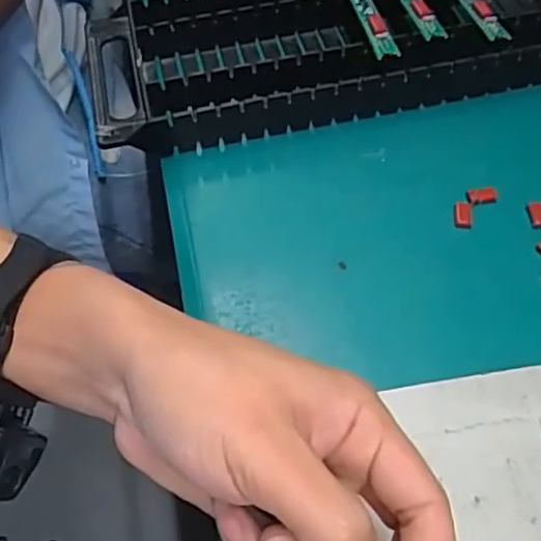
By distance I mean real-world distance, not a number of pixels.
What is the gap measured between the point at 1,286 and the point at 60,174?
0.422 meters

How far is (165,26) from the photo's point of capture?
0.470 metres

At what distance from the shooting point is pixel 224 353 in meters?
0.227

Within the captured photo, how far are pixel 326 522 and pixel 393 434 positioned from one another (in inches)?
1.78

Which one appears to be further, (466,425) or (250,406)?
(466,425)

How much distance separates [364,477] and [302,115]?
0.881 feet

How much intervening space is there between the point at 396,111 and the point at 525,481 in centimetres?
25.1

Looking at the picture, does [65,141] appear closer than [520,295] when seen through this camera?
No

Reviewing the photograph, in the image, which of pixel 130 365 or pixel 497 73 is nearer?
pixel 130 365

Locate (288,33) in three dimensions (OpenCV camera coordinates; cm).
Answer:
(1.3, -18.0, 49.6)

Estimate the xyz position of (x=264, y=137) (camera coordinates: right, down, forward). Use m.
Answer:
(-0.005, -0.090, 0.442)

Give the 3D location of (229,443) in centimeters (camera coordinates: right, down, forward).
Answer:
(-1.3, 5.4, 20.9)

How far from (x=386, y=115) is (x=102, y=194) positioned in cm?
36.3

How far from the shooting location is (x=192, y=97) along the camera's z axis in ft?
1.437

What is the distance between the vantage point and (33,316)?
10.67 inches

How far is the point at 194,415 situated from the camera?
211 millimetres

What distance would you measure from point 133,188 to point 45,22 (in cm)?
21.2

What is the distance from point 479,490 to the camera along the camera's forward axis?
0.313 m

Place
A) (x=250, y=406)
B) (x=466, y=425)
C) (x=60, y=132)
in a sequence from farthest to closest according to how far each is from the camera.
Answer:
(x=60, y=132) > (x=466, y=425) > (x=250, y=406)

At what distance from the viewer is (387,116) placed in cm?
45.3

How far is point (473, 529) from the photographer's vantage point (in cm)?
30.4

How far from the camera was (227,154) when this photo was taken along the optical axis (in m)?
0.441

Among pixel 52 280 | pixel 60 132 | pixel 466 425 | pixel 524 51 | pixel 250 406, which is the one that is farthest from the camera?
pixel 60 132
